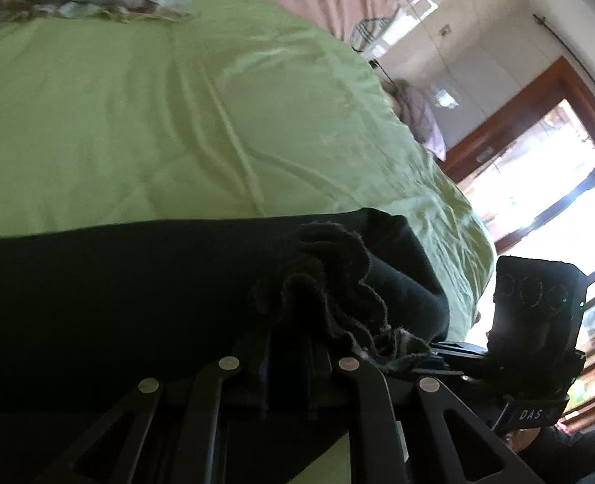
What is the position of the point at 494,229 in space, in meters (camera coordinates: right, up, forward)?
(1.583, 0.107, 1.691)

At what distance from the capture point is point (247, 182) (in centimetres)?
18.3

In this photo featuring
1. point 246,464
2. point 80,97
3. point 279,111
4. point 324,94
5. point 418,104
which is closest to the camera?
point 246,464

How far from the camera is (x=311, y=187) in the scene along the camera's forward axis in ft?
0.715

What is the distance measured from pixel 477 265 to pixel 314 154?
0.404 metres

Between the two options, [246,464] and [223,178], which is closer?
[246,464]

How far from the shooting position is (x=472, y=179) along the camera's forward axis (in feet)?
5.620

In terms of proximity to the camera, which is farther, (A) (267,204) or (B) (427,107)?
(B) (427,107)

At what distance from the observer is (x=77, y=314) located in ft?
0.251

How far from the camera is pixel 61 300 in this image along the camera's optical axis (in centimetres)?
7.4

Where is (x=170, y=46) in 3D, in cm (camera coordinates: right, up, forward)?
(-14.0, 22.1, 21.2)

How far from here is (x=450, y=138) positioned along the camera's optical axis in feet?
5.141

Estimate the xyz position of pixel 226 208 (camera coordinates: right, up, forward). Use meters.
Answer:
(-0.045, 0.022, 0.165)

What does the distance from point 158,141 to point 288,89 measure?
0.657 ft

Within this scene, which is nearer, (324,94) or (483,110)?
(324,94)

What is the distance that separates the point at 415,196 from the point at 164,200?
343 mm

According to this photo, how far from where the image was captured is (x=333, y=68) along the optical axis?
46.9cm

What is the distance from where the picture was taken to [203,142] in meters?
0.181

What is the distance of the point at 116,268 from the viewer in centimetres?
9.4

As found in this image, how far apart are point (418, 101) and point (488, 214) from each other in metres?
1.096

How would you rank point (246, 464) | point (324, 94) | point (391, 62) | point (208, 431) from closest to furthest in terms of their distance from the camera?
point (208, 431)
point (246, 464)
point (324, 94)
point (391, 62)

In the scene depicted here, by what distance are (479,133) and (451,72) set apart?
1.539ft

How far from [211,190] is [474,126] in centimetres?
198.3
